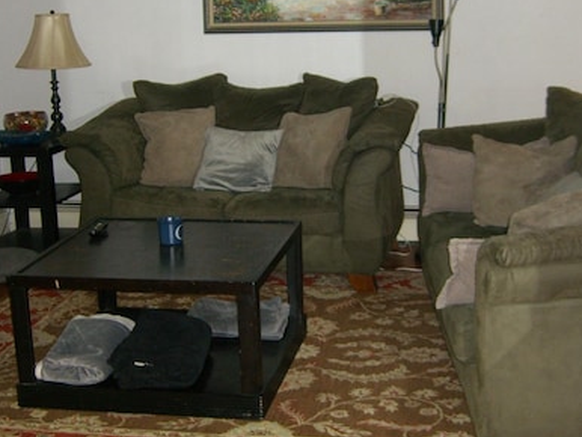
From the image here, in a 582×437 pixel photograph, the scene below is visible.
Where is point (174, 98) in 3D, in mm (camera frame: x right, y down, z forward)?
(-638, -654, 5821)

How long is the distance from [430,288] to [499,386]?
4.34ft

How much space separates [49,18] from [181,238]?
7.15 feet

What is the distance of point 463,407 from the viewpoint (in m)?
3.84

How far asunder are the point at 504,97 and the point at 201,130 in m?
1.70

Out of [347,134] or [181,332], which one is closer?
[181,332]

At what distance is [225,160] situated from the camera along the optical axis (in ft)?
17.9

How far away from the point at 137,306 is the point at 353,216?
1.10 metres

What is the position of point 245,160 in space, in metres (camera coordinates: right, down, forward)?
(-0.23, -0.30, 5.43)

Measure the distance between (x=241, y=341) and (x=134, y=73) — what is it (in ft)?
9.78

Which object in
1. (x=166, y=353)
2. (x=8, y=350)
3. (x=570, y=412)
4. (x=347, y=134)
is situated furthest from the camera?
(x=347, y=134)

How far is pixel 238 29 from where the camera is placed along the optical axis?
608cm

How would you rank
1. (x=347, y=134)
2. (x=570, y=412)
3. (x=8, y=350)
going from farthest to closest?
(x=347, y=134) > (x=8, y=350) > (x=570, y=412)

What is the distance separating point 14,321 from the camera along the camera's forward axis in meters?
3.90

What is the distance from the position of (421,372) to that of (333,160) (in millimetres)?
1511

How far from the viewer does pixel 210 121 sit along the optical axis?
5715 mm

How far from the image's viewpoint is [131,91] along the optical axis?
249 inches

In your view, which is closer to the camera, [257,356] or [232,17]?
[257,356]

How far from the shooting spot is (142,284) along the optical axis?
375 cm

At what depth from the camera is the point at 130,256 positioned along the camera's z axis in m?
4.06

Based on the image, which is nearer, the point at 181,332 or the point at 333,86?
the point at 181,332

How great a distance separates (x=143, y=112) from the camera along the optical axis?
19.1ft

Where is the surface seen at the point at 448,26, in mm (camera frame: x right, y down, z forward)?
(863, -1053, 5818)
